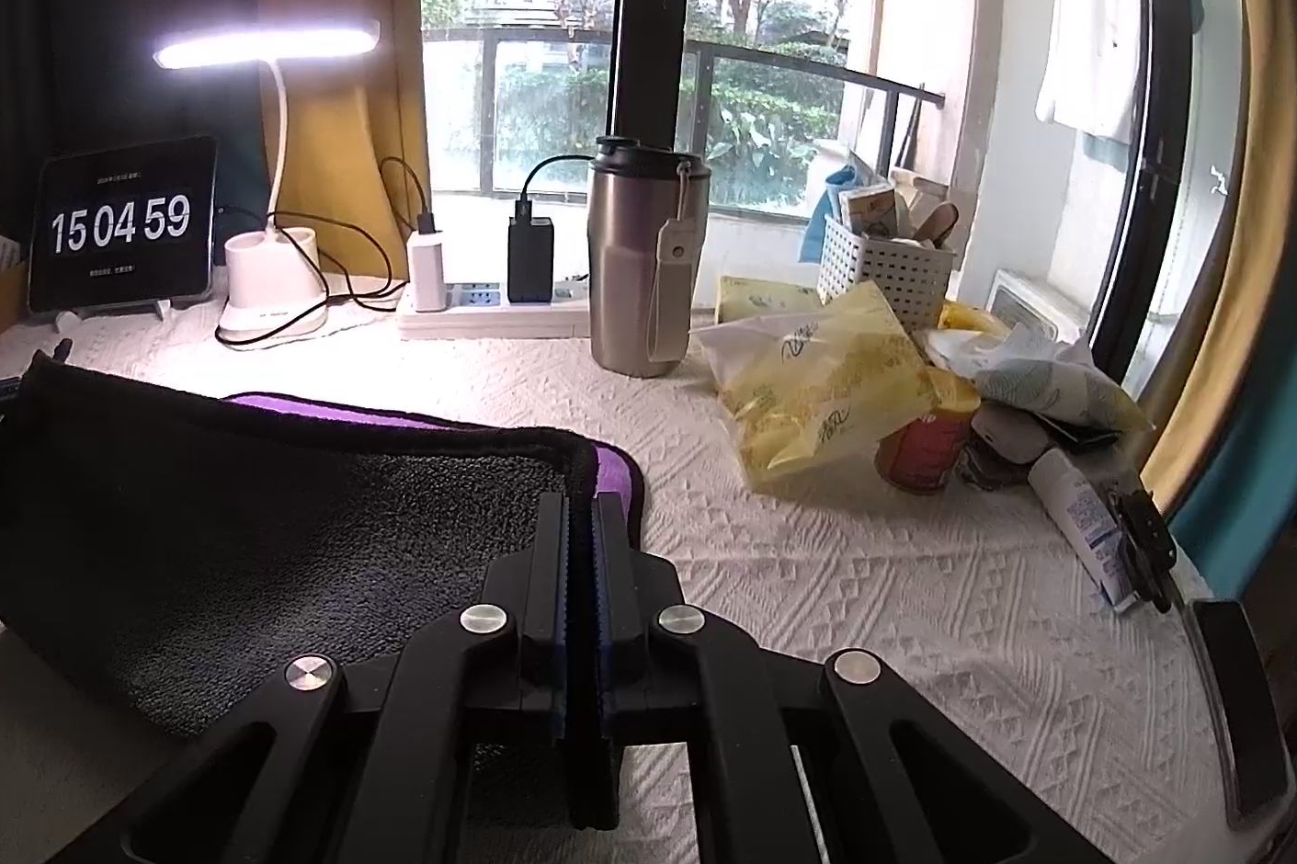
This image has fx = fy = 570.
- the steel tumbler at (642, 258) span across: 8.0 cm.
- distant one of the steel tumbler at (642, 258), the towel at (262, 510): The steel tumbler.
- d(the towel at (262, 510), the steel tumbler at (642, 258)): 29.2 cm.
